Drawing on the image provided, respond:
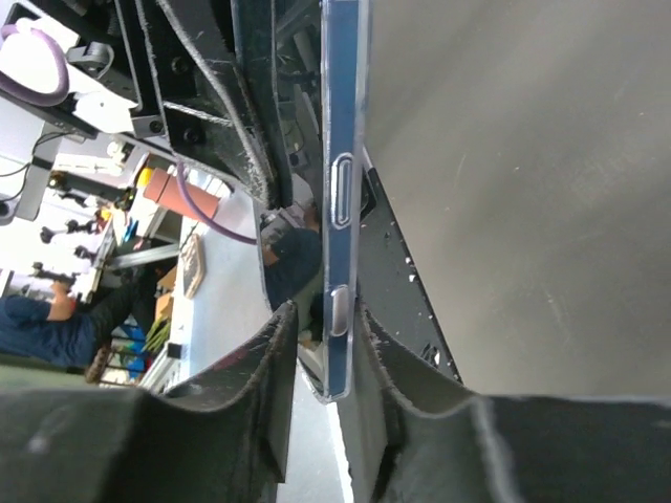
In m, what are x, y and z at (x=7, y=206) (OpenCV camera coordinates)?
(-0.555, -0.082, 0.688)

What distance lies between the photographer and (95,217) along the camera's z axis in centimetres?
353.7

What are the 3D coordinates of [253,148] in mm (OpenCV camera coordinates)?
(-29, -37, 143)

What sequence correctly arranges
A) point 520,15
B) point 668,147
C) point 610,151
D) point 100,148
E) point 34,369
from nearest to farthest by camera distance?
point 668,147 < point 610,151 < point 520,15 < point 100,148 < point 34,369

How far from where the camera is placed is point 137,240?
2495 mm

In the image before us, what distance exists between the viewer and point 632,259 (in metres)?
0.198

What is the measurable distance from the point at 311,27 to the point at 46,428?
9.9 centimetres

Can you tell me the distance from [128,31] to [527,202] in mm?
234

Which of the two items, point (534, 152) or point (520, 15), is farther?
point (520, 15)

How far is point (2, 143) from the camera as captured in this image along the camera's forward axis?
2.142ft

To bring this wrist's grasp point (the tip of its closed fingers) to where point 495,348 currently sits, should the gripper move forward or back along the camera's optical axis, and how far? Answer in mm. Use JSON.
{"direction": "forward", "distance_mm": 95}

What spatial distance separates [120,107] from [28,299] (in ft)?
8.871

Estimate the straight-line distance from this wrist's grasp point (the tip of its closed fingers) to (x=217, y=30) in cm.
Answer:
11.0

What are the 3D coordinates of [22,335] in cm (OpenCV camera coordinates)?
(-187.4, 48.4, 243.1)

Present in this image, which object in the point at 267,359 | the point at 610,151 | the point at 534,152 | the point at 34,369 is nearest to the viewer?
the point at 267,359

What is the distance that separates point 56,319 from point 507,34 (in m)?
2.980

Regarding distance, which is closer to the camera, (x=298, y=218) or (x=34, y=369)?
(x=298, y=218)

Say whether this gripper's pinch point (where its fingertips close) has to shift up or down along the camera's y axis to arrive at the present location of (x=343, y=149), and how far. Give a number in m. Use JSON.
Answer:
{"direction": "up", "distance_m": 0.046}

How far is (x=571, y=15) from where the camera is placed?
270 millimetres

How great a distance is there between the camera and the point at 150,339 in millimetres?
2630

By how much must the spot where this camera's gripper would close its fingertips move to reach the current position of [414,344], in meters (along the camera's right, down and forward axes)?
(0.060, 0.044, 0.145)

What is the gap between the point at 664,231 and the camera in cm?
19.1

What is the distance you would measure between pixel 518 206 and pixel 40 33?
0.413 m

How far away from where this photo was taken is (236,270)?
628 millimetres

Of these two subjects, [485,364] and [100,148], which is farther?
[100,148]

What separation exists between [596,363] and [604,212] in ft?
0.259

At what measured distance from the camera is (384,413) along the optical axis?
4.1 cm
